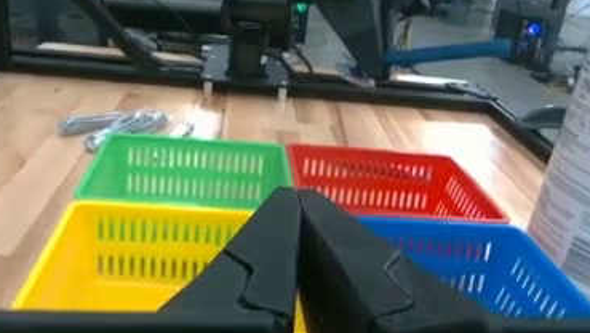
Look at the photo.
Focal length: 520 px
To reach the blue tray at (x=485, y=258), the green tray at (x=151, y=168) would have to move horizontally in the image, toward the right.
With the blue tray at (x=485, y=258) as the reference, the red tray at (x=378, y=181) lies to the left in the picture.
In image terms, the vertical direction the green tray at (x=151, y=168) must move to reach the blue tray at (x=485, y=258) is down.
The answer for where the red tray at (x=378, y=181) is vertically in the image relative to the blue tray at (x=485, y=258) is up.
